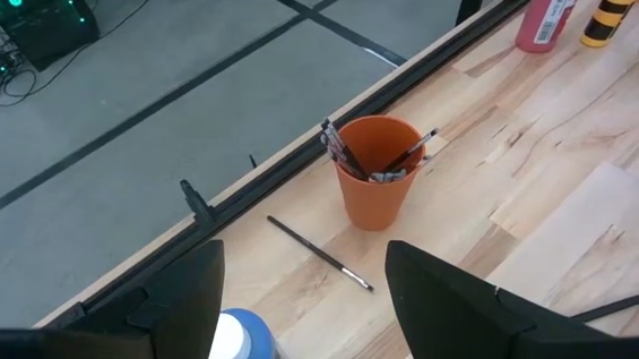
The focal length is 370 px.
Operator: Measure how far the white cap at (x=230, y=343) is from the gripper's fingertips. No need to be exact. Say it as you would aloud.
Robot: Twelve centimetres
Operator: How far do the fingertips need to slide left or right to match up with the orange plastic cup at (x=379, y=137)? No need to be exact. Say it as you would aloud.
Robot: Right nine centimetres
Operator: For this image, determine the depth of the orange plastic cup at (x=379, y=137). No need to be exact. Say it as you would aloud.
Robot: Thirty-six centimetres
